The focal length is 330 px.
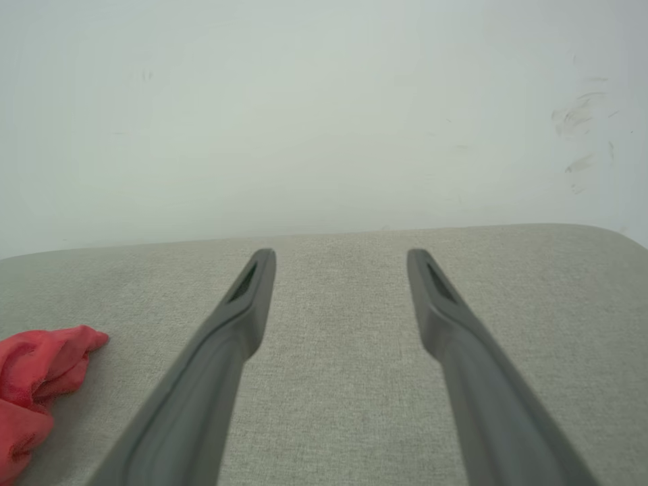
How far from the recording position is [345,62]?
0.535 meters

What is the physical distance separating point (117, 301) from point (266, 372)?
239 millimetres

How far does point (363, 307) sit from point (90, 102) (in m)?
0.656

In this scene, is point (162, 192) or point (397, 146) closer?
point (397, 146)

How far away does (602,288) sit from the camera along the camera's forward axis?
12.85 inches

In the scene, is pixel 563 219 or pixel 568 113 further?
pixel 563 219

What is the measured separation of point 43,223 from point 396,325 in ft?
2.941

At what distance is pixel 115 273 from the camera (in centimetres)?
47.3

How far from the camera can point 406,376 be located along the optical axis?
26.4 cm

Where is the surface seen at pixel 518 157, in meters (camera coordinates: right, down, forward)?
(0.353, -0.155, 0.576)

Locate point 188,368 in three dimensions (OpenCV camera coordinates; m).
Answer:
(-0.028, 0.026, 0.069)

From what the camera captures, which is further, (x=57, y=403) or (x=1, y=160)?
(x=1, y=160)

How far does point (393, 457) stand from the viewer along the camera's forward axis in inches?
8.53

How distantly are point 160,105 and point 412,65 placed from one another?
17.90 inches

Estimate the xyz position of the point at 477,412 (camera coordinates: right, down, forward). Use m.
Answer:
(0.030, 0.033, 0.062)

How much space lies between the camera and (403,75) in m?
0.534

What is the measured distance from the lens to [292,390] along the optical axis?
0.877 feet

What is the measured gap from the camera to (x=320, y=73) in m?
0.549

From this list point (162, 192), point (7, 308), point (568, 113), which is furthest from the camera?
point (162, 192)

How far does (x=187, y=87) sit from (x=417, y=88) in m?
0.404

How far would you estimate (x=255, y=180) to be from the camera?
2.174ft

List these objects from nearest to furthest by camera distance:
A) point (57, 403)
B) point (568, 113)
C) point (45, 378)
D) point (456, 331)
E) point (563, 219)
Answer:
1. point (456, 331)
2. point (45, 378)
3. point (57, 403)
4. point (568, 113)
5. point (563, 219)

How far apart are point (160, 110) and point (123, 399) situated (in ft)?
1.718
